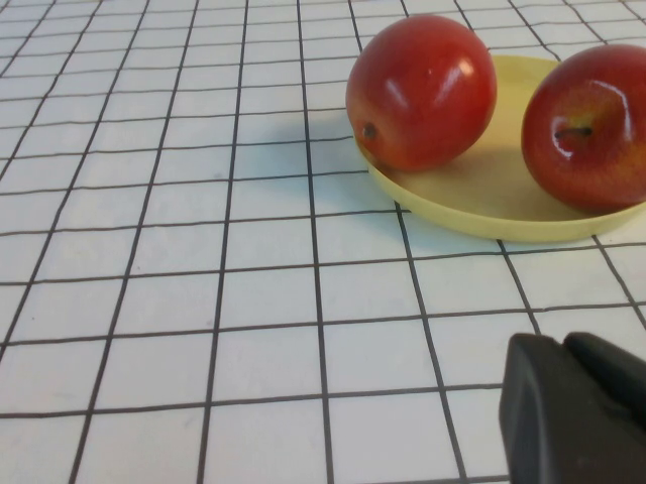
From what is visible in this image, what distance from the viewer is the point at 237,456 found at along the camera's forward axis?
233 mm

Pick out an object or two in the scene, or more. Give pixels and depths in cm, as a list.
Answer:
- pale yellow plate (485, 202): 33.7 cm

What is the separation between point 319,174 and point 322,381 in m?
0.151

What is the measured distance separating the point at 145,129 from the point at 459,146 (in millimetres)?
216

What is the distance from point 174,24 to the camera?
0.553m

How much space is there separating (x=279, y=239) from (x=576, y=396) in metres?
0.246

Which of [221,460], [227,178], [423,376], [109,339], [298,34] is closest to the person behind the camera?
[221,460]

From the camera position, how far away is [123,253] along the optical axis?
1.060ft

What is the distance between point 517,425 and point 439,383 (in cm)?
16.9

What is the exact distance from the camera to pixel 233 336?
27.8cm

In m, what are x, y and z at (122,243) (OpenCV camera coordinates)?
(-0.106, -0.004, 0.330)

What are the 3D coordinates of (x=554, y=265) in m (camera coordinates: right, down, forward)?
(0.116, 0.008, 0.301)

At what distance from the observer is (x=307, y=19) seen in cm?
54.7

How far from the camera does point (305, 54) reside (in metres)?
0.494

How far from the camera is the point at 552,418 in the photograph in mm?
83

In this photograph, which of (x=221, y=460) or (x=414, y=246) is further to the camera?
(x=414, y=246)

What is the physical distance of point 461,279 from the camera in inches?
11.70

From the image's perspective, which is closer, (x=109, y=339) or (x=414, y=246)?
(x=109, y=339)
